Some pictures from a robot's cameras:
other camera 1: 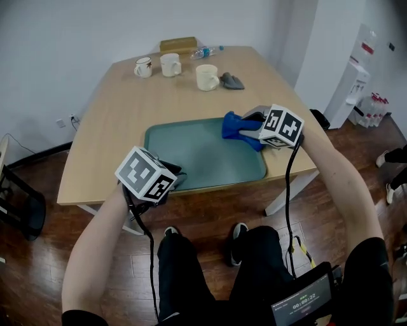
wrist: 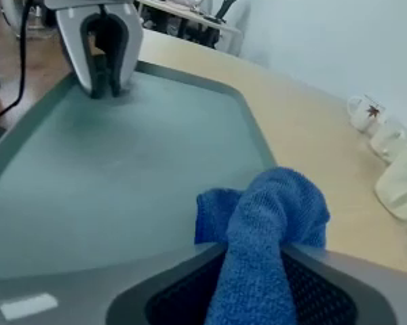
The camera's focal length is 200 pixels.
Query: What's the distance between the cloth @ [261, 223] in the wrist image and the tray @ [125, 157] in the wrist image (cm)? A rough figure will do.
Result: 13
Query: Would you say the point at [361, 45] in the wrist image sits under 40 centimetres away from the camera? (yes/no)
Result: no
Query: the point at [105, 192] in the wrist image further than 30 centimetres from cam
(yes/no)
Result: no
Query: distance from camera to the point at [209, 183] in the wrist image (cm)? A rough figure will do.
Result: 18
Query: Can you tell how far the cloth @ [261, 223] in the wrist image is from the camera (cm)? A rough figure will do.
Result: 9
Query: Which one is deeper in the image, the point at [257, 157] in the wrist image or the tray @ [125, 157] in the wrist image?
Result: point at [257, 157] in the wrist image
